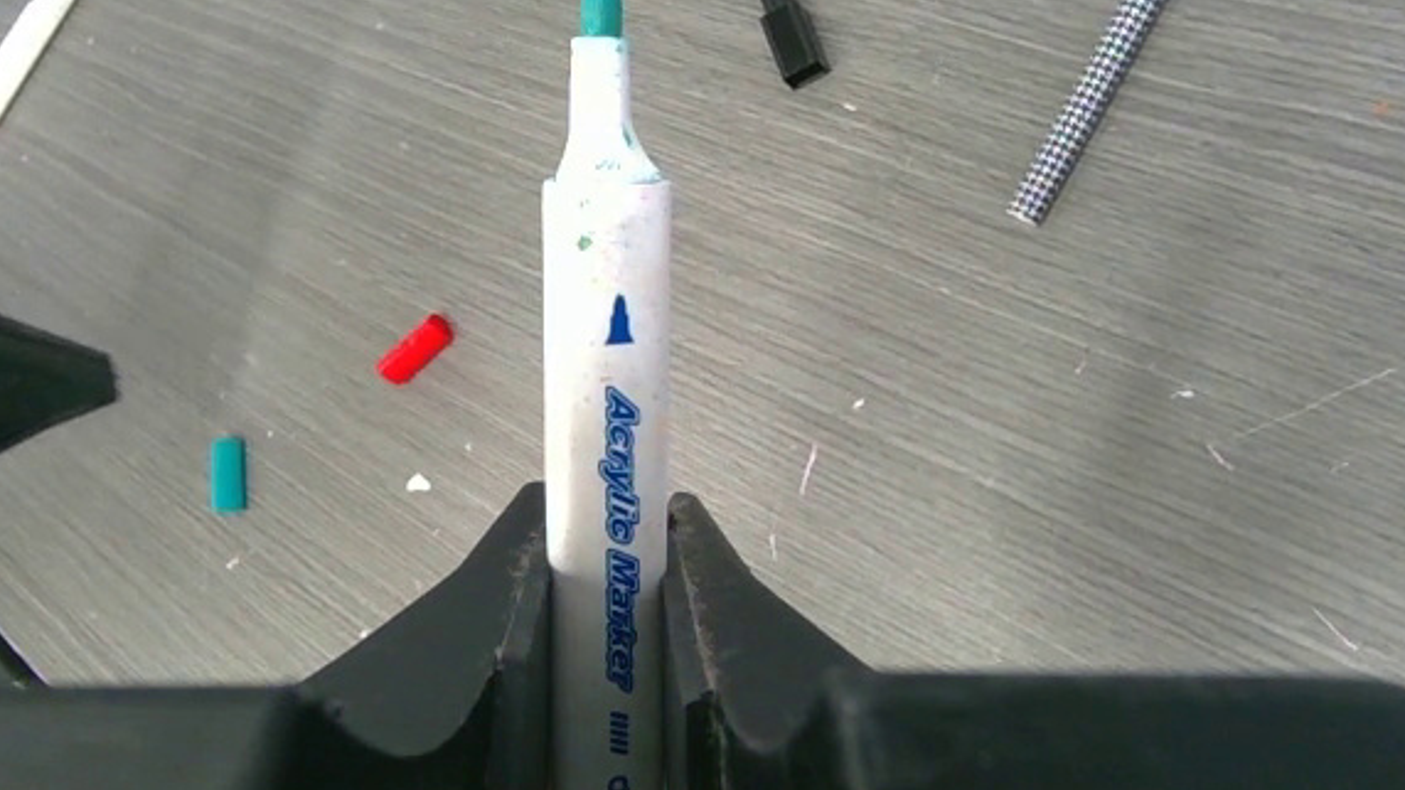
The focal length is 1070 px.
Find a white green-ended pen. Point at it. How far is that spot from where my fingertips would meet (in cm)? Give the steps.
Where the fingertips would meet: pixel (605, 511), depth ≈ 14.9 cm
White green-ended pen: pixel (606, 190), depth ≈ 10.1 cm
Ahead = object depth - fingertip depth = 10.1 - 14.9 = -4.8 cm
Right of the fingertips ≈ 0.1 cm
Down from the fingertips ≈ -3.6 cm
Distance = √(ahead² + right² + down²) = √((-4.8)² + 0.1² + (-3.6)²) = 6.0 cm
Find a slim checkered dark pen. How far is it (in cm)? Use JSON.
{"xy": [1034, 210], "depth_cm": 28.9}
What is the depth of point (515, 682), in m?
0.083
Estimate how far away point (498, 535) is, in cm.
12.2
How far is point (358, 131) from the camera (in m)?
0.428
